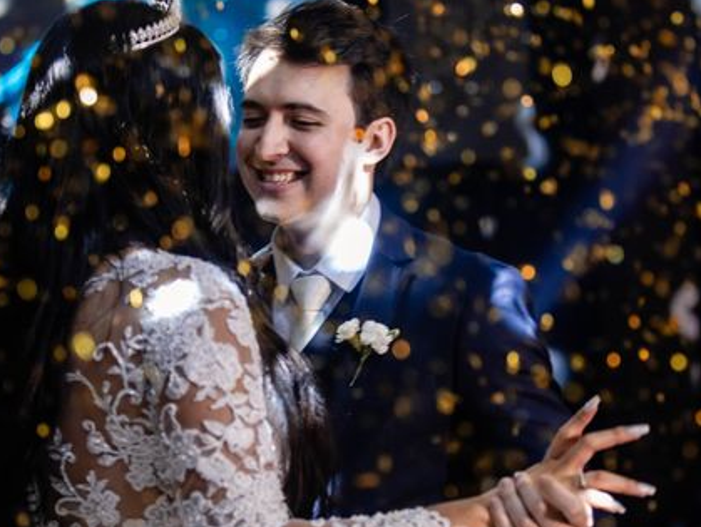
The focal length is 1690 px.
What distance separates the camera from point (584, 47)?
4.14m

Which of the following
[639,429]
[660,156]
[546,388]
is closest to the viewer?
[639,429]

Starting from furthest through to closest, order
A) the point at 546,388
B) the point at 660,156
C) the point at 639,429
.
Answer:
the point at 660,156 > the point at 546,388 > the point at 639,429

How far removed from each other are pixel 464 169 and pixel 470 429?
6.95 ft

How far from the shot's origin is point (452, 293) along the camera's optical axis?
6.90 feet

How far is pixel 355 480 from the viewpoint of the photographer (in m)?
2.05

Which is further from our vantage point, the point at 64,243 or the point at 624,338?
the point at 624,338

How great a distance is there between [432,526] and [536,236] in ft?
8.69

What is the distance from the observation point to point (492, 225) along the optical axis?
417 cm

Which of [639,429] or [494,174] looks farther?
[494,174]

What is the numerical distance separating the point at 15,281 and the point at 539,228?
105 inches

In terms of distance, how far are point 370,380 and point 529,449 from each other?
0.21 metres

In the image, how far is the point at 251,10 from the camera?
3.98 meters

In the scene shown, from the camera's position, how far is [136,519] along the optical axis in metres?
1.60

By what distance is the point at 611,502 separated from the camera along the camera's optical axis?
1.56 m

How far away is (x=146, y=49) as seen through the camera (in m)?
1.64

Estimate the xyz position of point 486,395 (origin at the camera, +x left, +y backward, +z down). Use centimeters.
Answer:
(-16, -205, 16)

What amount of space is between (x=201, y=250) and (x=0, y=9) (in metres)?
2.49

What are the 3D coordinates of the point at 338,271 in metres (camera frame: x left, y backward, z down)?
(0.01, -2.14, 0.01)

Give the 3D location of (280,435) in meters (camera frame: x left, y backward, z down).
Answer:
(0.07, -1.68, 0.17)

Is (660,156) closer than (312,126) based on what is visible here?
No

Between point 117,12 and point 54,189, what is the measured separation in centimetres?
19

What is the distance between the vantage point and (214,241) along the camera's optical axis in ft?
5.32
